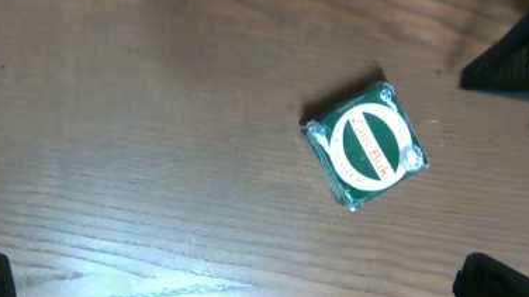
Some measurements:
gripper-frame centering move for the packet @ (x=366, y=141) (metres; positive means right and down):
0.084, 0.067
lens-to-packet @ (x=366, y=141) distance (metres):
0.289
